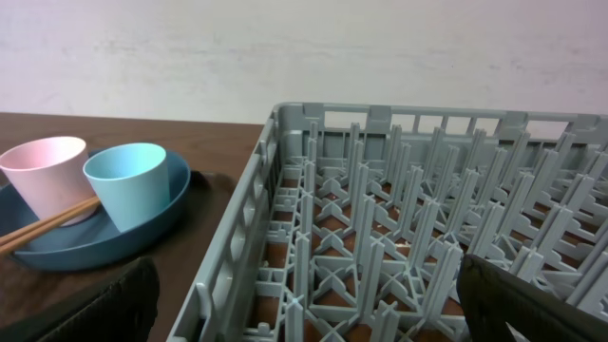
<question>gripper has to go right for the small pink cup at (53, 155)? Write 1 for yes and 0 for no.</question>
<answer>0</answer>
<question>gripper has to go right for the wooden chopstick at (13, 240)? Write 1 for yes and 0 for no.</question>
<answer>0</answer>
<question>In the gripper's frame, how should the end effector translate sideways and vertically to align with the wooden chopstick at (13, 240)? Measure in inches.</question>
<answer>left by 9.8 in and down by 3.7 in</answer>
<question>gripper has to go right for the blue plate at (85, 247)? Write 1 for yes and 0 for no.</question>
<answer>0</answer>
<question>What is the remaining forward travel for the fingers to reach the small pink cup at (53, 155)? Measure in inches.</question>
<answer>around 9.9 in</answer>
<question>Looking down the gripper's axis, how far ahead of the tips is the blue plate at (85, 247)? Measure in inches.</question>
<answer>around 5.5 in</answer>
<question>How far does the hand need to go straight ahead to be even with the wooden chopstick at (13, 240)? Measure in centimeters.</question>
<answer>around 14.0 cm</answer>
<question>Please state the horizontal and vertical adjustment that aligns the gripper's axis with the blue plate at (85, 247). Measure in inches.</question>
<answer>left by 7.4 in and down by 3.9 in</answer>
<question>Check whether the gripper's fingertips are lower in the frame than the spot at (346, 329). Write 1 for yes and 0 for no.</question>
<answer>0</answer>
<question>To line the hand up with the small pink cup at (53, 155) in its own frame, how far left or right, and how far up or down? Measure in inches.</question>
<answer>left by 11.2 in and down by 2.3 in</answer>
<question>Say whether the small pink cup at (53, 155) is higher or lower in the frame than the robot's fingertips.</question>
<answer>higher</answer>
